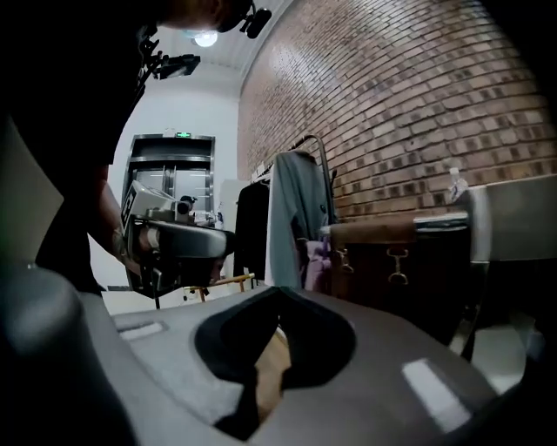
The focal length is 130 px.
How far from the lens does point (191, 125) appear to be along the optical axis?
2.302 meters

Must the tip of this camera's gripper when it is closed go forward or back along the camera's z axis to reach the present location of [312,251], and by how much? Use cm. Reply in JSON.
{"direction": "forward", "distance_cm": 37.2}

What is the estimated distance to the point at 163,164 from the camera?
2.167 m

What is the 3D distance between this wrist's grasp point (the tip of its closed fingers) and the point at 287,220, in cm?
32.1

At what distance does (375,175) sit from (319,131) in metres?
0.515

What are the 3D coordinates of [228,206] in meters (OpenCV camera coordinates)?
(-0.774, -0.238, 1.906)

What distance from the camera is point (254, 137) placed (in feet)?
6.002

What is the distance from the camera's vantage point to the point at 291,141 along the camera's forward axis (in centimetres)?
106.7

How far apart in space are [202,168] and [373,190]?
3154 mm

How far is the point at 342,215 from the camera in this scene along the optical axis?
71.4 centimetres

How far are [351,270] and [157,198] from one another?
1.179 feet

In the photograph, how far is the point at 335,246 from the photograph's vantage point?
0.257 metres

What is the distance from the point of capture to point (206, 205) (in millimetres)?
2611

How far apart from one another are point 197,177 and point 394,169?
321.0 cm

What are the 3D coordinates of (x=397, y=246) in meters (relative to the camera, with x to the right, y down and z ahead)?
(0.170, 0.034, 0.150)

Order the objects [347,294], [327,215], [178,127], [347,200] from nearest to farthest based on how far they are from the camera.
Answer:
[347,294] → [327,215] → [347,200] → [178,127]

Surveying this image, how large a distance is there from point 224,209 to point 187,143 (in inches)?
81.70

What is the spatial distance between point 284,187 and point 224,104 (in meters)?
3.934

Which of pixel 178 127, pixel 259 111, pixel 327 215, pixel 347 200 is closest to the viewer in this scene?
pixel 327 215

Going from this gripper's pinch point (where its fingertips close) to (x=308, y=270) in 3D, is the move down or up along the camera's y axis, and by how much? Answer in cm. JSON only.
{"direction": "down", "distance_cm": 12.2}

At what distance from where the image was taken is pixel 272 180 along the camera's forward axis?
481mm

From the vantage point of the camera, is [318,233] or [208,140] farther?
[208,140]

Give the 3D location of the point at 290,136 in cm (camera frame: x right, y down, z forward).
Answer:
(9.9, -79.6, 108.1)

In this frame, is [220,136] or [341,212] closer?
[341,212]

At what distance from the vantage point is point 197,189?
8.336 ft

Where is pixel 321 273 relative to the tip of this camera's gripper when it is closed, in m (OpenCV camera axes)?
(0.165, 0.140, 0.357)

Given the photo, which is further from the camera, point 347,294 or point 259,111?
point 259,111
